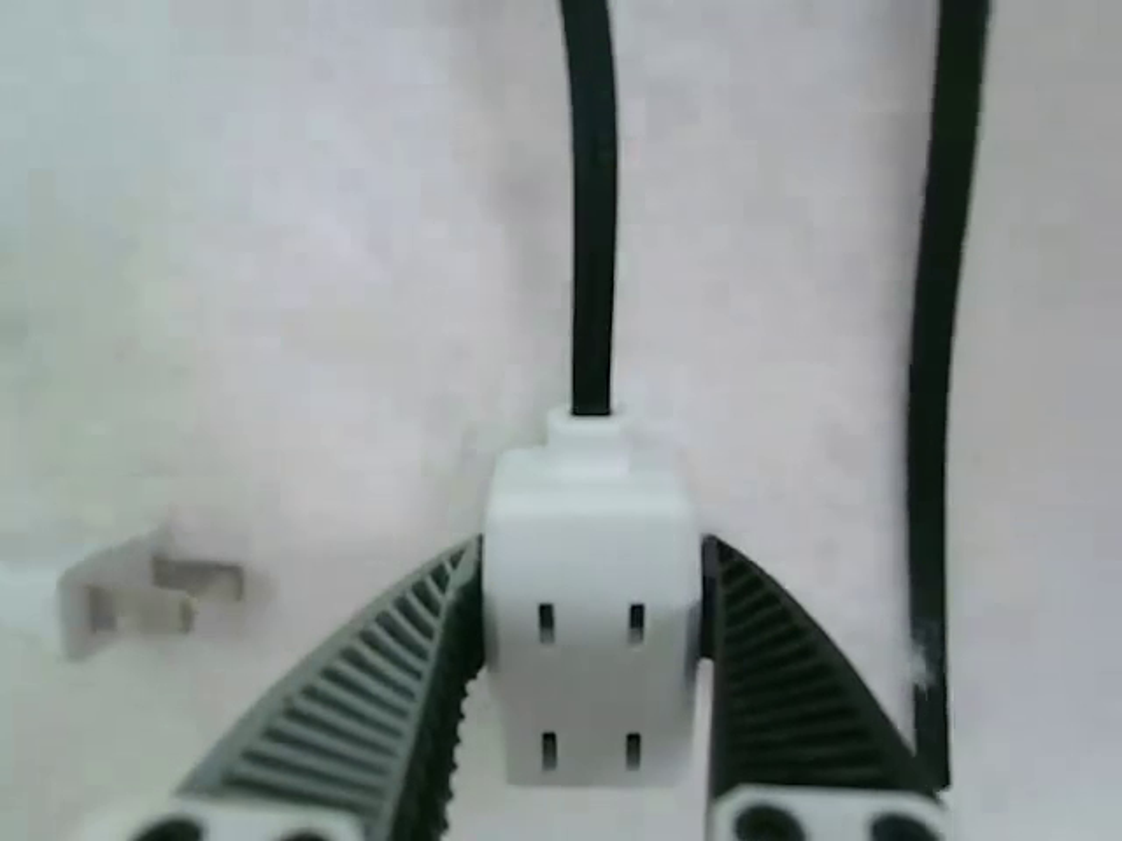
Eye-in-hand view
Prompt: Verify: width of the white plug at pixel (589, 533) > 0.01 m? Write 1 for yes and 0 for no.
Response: 1

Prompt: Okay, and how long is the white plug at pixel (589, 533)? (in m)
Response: 0.051 m

